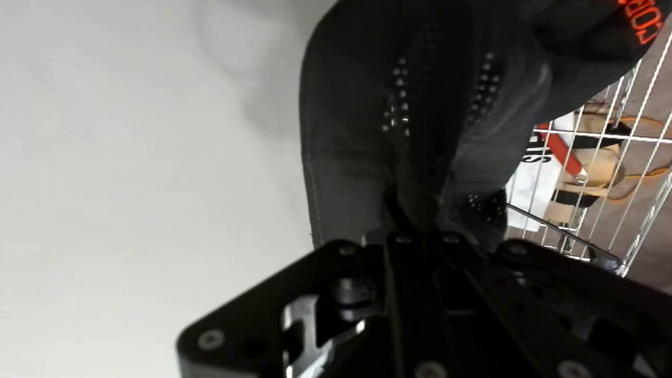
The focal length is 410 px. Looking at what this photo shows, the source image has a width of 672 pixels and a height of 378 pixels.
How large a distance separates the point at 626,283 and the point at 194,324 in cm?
10.7

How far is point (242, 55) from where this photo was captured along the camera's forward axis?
74.3 centimetres

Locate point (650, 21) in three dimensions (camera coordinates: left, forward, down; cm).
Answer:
(-26.9, 34.8, -14.4)

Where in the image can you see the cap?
(348, 153)

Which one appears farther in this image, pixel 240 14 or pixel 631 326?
pixel 240 14

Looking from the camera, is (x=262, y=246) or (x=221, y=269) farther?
(x=262, y=246)

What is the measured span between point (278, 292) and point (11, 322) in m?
0.509

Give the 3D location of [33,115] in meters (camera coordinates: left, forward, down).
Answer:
(0.341, 0.456, -0.084)

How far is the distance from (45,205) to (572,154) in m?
0.889

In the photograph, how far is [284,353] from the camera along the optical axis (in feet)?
0.298

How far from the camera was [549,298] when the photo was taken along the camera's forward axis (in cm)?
10.9

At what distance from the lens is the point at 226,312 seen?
0.309 ft

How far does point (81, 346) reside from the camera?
526mm

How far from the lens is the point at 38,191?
1.528 ft

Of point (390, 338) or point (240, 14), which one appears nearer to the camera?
point (390, 338)

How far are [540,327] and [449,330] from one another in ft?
0.060

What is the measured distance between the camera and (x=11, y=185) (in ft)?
1.450

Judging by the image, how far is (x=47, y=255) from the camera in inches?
18.80
